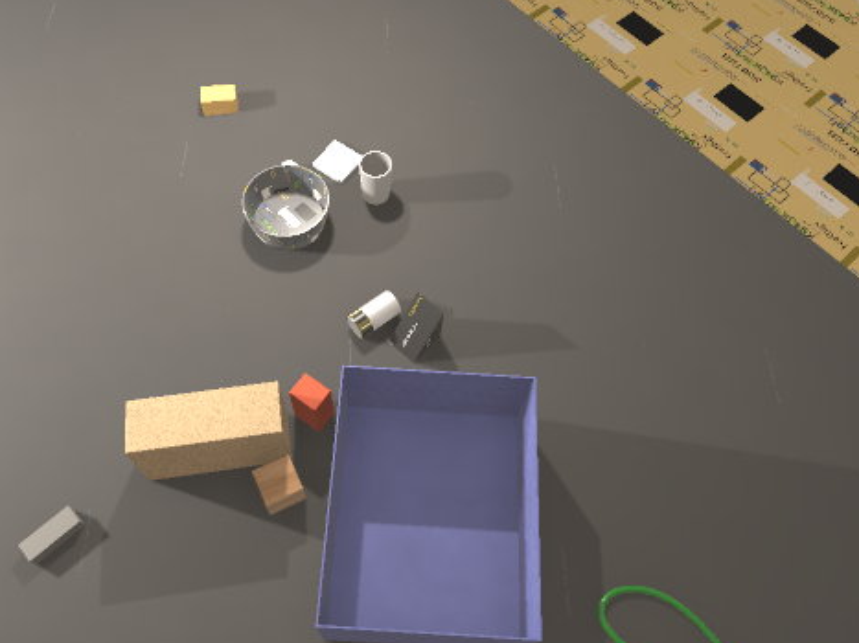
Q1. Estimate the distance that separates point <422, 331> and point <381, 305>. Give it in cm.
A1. 6.1 cm.

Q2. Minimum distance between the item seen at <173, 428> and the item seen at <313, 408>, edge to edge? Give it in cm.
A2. 0.8 cm.

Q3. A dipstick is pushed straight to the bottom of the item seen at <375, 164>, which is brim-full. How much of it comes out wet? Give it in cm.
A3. 6.4 cm.

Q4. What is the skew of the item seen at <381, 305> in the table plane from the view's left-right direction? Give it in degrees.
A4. 39°.

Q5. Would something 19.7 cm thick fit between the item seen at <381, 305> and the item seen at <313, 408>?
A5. No.

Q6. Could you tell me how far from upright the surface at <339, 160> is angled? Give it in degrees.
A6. 90°.

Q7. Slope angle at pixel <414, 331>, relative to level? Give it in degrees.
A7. 53°.

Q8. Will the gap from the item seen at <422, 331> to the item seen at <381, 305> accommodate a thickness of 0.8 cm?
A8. Yes.

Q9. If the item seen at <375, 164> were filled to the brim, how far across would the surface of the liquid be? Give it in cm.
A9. 3.9 cm.

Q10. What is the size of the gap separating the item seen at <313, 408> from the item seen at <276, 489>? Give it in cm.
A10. 4.8 cm.

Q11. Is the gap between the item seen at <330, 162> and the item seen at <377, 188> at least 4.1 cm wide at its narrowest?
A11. No.

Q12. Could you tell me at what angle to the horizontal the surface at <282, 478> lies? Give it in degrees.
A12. 0°.

